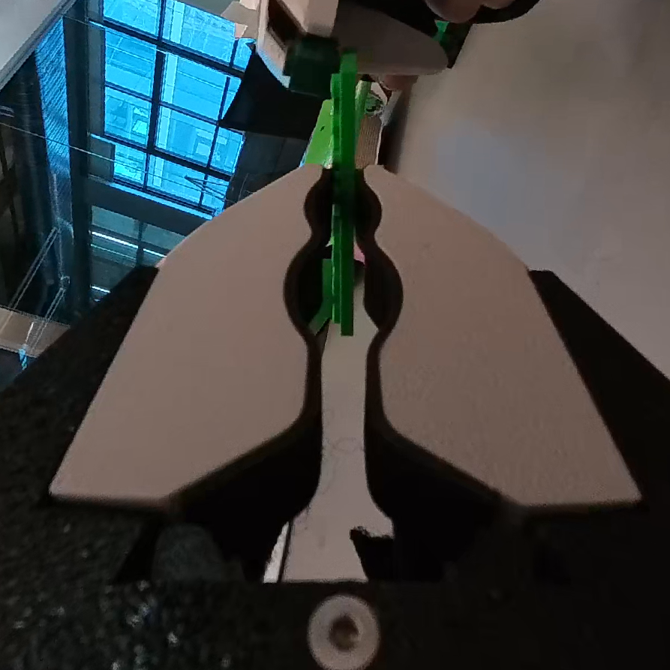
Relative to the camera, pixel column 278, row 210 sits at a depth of 4.2in.
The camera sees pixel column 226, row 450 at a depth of 2.8in.
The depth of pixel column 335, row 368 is 21.5in.
